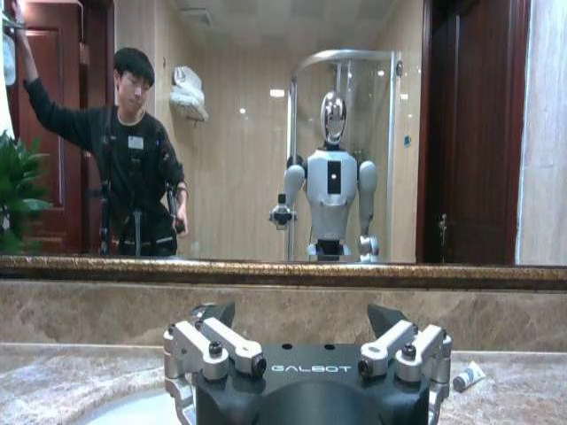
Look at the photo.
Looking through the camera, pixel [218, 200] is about 52.2 inches away.
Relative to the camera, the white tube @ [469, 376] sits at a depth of 13.2 inches.
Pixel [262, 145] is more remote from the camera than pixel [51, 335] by 38.5 inches.
